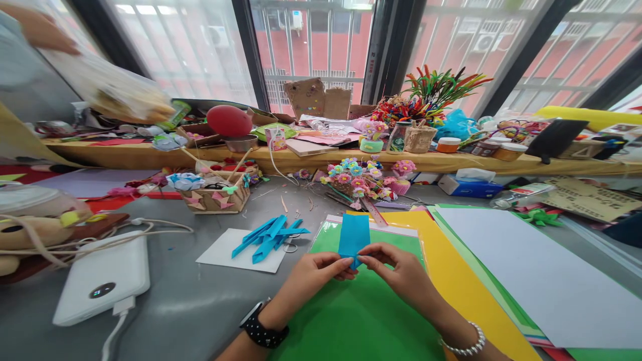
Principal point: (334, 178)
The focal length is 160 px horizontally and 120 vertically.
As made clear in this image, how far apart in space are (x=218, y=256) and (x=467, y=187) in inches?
26.90

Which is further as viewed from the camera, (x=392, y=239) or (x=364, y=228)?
(x=392, y=239)

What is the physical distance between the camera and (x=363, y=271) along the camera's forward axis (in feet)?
0.883

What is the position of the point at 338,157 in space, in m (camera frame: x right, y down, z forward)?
(0.011, -0.084, 0.485)

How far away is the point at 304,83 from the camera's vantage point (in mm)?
888

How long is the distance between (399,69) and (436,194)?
873 millimetres

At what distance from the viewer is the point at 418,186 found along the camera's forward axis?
593mm

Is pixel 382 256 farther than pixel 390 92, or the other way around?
pixel 390 92

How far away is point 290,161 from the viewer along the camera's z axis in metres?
0.525

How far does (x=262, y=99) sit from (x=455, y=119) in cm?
99.5

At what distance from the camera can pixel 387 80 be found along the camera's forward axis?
2.824ft

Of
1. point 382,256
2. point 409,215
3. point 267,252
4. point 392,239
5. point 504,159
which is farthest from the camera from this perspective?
point 504,159

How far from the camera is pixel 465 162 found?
51.7cm

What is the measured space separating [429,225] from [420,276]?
206 mm

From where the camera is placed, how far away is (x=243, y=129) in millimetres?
479

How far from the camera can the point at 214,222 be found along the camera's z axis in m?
0.356

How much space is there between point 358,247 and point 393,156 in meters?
0.387

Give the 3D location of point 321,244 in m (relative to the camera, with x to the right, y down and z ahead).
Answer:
(-0.028, 0.185, 0.331)

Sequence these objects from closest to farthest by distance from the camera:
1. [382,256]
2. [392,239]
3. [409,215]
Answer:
[382,256]
[392,239]
[409,215]

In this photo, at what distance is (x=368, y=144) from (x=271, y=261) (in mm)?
449

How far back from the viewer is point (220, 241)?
309mm

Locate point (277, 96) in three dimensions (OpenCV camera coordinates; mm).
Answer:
(-365, -692, 1012)
